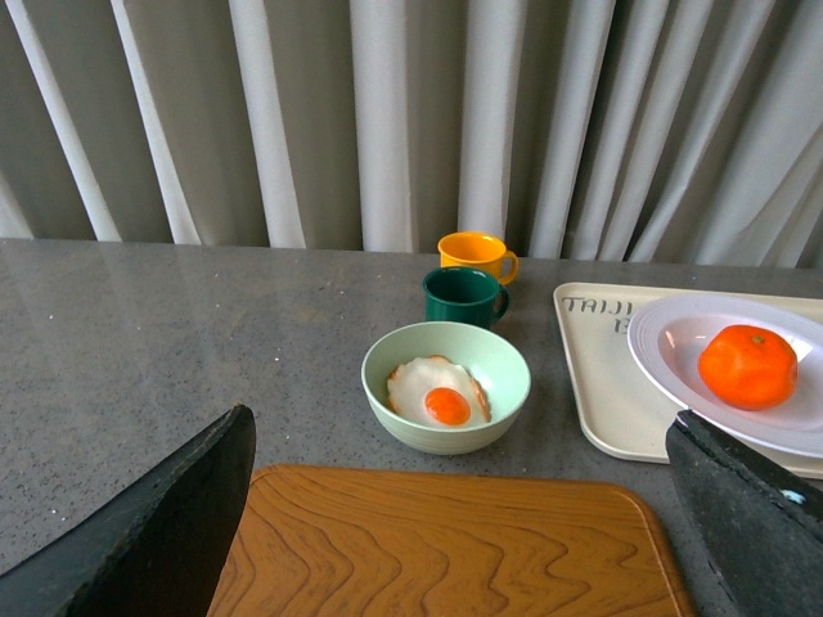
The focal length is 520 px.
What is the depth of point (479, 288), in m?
0.508
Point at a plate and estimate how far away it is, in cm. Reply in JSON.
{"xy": [670, 330], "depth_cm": 52.3}
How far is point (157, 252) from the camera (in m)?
0.694
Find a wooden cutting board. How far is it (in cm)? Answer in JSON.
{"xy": [332, 540], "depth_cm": 31.6}
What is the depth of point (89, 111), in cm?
61.8
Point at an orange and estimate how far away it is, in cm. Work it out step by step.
Pixel: (747, 365)
Opposite edges: (720, 399), (782, 337)
Apparent size = sqrt((782 - 720)^2 + (399 - 337)^2) = 88 px
True size: about 7.0 cm
Depth = focal length * true size / apparent size = 520 * 7.0 / 88 = 41.4 cm
